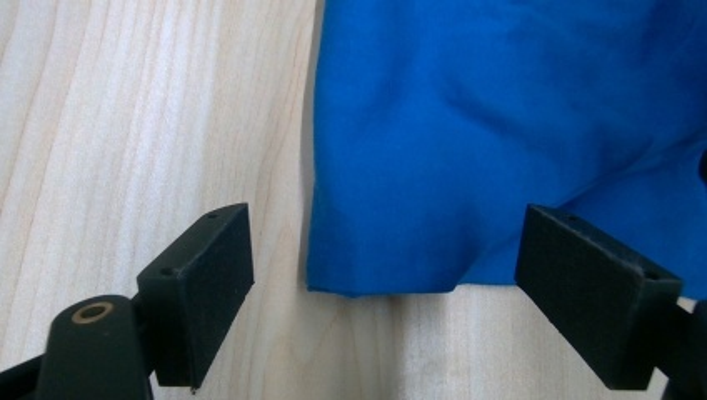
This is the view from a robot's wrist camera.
Query: Need to know if the spot at column 99, row 379 is further from the camera than the spot at column 204, row 90.
Result: No.
Query: From this vantage point, how far off is the spot at column 249, row 35 (inches)?
Result: About 6 inches from the camera.
Query: From this vantage point, how far off is the spot at column 9, row 220 (inches)?
Result: Approximately 5 inches.
Query: how far is it the spot at column 99, row 379 to the spot at column 249, row 35
Use inches.
Result: The distance is about 5 inches.
Query: How much distance lies between the spot at column 139, row 132 and the spot at column 204, row 90, point to point (inches)?
Result: Around 1 inch, point to point.
Query: From this vantage point, how far off is the spot at column 529, row 134 (inches)?
Result: 5 inches from the camera.
Query: Distance of the spot at column 9, row 220 relative to the spot at column 529, row 134 (inches)?
Result: About 7 inches apart.
